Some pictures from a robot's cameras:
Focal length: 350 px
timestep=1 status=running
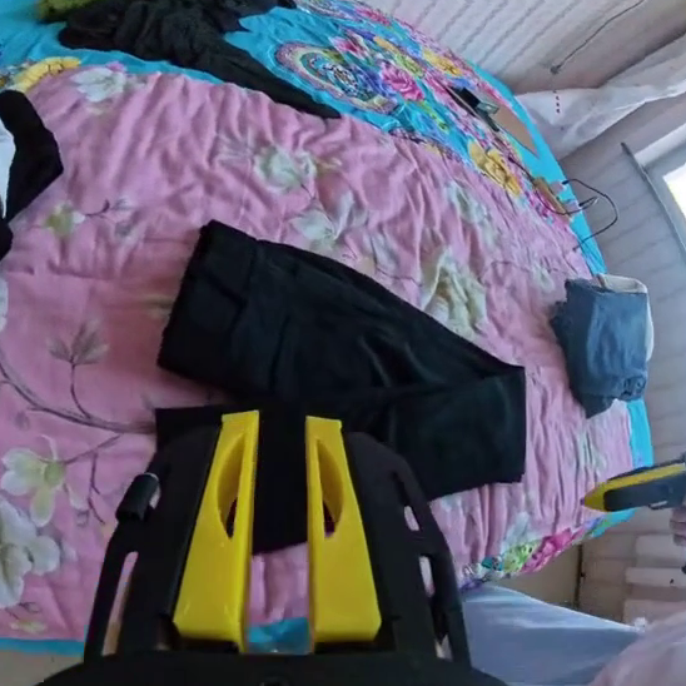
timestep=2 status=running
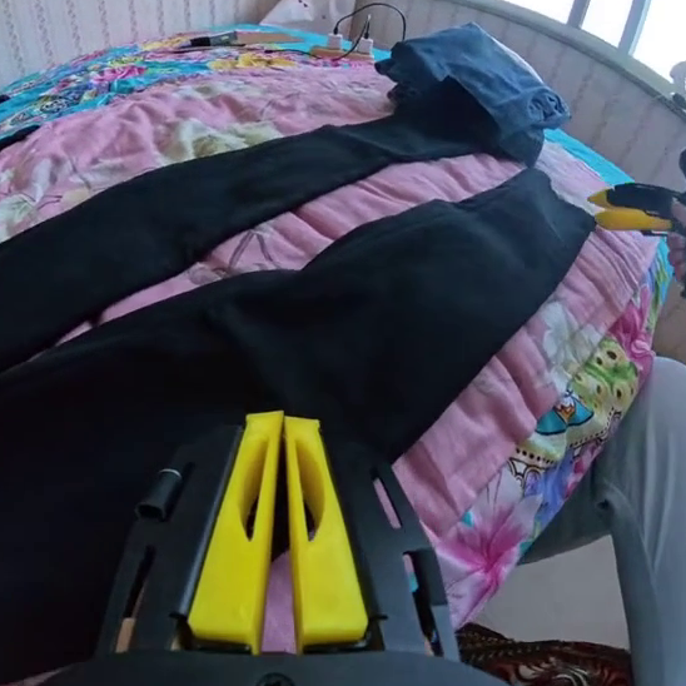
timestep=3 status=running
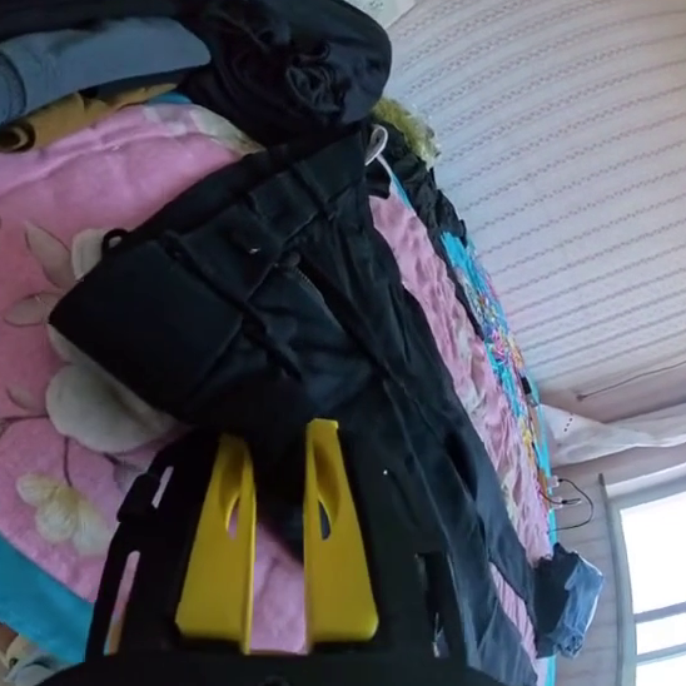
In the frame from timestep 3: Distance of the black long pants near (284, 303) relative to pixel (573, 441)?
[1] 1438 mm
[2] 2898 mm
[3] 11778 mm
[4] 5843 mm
2
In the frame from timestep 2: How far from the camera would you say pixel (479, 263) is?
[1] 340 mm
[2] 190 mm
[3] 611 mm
1
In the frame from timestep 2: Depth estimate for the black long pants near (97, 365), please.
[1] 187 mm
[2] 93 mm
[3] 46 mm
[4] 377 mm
1
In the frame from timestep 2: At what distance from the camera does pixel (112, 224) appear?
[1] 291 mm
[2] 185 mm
1
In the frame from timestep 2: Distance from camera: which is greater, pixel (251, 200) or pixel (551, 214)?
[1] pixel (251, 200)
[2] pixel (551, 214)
2
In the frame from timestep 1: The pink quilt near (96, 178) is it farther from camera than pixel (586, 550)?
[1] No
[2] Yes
1
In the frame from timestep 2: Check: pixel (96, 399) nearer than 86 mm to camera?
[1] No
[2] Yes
1
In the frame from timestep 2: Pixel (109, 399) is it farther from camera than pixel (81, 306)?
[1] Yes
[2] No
2
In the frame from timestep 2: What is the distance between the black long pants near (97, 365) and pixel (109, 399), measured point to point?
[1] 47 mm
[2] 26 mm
2
